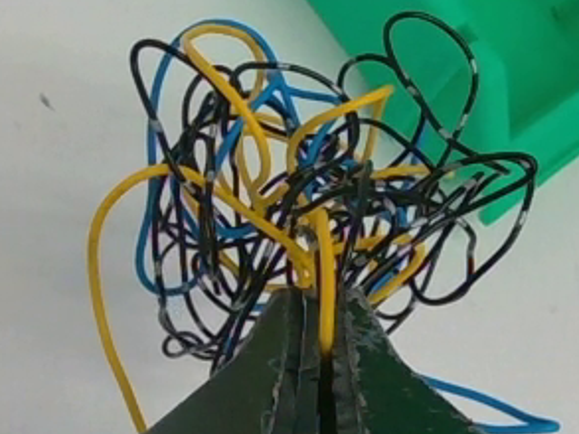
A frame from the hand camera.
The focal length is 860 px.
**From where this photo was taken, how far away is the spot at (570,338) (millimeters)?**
344 mm

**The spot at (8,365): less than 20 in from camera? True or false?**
true

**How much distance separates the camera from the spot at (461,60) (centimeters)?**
28.5 cm

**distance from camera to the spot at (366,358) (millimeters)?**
107 mm

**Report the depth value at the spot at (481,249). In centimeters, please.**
34.7 cm

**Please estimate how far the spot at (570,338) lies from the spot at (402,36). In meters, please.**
0.140 m

